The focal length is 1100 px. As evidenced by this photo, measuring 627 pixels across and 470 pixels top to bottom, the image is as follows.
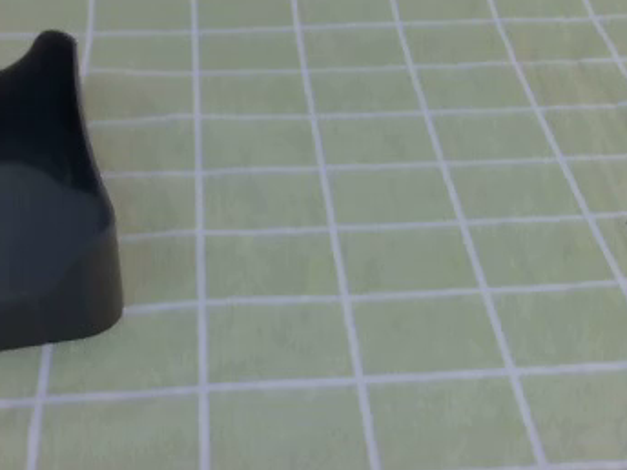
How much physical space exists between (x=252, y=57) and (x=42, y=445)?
0.771 ft

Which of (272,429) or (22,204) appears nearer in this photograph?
(272,429)

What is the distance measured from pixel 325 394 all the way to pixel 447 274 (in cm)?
7.5

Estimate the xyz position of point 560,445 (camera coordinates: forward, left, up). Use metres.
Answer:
(0.330, -0.075, -0.064)

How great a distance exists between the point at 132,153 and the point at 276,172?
0.057 m

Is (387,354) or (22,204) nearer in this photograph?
(387,354)

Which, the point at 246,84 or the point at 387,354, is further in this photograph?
the point at 246,84

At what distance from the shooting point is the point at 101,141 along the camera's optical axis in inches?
17.52

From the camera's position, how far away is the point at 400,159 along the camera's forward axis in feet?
1.464

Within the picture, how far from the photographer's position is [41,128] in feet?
1.439

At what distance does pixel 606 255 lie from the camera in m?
0.403

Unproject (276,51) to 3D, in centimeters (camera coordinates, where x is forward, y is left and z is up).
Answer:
(50.8, 1.7, 8.3)

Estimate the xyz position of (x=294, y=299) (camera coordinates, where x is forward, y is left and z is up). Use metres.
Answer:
(0.377, 0.007, -0.022)

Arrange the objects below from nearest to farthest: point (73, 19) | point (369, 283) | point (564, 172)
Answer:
point (369, 283), point (564, 172), point (73, 19)

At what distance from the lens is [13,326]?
1.127 feet

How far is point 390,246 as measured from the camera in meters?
0.401

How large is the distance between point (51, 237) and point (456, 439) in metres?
0.162

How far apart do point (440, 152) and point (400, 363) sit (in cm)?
12.5

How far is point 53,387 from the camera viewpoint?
0.340 m

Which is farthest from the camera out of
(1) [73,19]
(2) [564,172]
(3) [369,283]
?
(1) [73,19]

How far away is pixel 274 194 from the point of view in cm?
42.3

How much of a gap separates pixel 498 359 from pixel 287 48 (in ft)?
0.689

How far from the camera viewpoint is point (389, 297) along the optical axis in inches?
14.96
